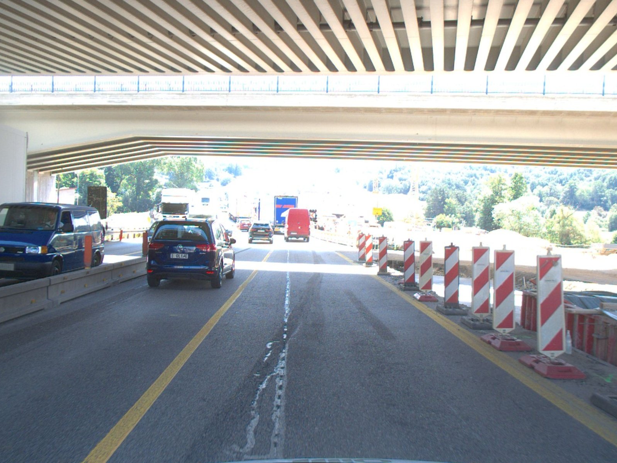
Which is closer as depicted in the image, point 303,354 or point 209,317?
point 303,354

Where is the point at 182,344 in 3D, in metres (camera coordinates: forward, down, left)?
(8.07, 1.39, 1.63)

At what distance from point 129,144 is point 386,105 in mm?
15148

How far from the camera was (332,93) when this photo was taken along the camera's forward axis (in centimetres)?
3054

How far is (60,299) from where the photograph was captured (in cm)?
1148

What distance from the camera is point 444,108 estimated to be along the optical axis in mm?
27920

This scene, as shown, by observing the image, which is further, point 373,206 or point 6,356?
point 373,206

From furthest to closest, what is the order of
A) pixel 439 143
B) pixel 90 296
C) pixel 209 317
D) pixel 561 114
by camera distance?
pixel 439 143
pixel 561 114
pixel 90 296
pixel 209 317

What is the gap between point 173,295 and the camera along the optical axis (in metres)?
13.6

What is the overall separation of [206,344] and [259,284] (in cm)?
825

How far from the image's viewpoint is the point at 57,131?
33772 millimetres

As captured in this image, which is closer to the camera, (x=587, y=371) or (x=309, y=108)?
(x=587, y=371)

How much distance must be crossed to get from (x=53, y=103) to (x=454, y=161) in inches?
915

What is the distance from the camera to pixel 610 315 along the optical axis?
8754 millimetres

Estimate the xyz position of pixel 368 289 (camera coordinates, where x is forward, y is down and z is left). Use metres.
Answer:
(15.64, 1.40, -1.52)

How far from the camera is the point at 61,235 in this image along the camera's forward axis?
14567mm

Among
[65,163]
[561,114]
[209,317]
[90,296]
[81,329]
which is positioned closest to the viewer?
[81,329]

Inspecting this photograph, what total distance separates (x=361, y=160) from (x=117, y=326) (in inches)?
1244

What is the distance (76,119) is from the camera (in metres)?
33.5

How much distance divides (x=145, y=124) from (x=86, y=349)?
2649 centimetres

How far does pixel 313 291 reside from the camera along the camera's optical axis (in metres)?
15.1

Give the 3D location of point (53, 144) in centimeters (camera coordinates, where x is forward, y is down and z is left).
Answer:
(3380, -452, 1383)

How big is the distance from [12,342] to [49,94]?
95.3 feet
